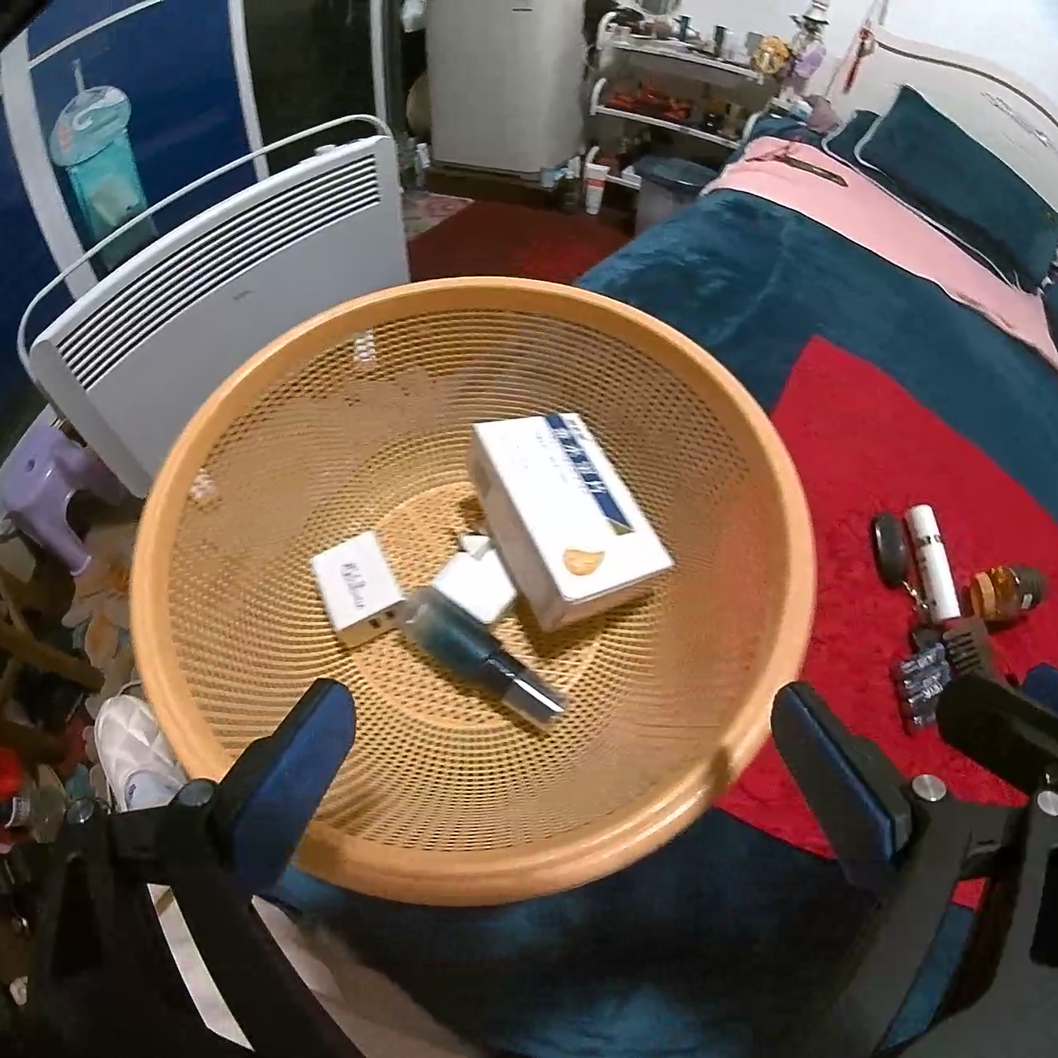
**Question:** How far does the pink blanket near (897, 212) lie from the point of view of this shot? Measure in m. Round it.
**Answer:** The depth is 0.78 m.

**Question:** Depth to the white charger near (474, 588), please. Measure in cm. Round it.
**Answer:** It's roughly 24 cm from the lens.

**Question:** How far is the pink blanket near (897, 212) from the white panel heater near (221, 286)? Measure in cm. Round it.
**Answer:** About 140 cm, straight-line.

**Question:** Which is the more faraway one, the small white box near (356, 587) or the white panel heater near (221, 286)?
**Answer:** The white panel heater, by depth.

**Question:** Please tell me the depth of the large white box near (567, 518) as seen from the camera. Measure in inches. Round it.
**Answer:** I'd say 9 in.

